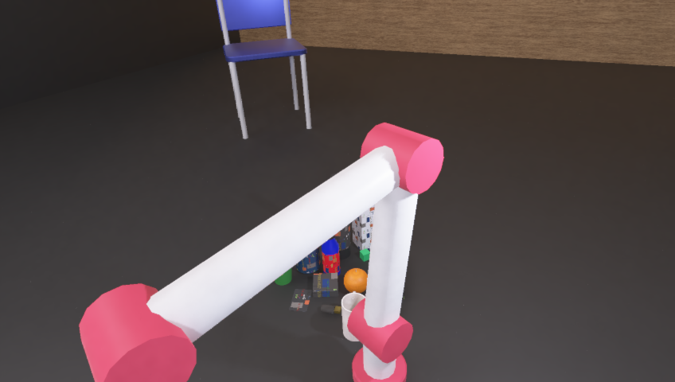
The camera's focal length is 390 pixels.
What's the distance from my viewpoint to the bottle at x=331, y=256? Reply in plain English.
From where the picture was taken, the bottle at x=331, y=256 is about 1207 mm away.
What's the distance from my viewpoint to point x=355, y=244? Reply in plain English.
From where the picture was taken, point x=355, y=244 is about 1389 mm away.
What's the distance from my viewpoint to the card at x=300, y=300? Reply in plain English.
From where the picture was taken, the card at x=300, y=300 is about 1172 mm away.
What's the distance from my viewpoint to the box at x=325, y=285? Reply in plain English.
From where the picture was taken, the box at x=325, y=285 is about 1188 mm away.
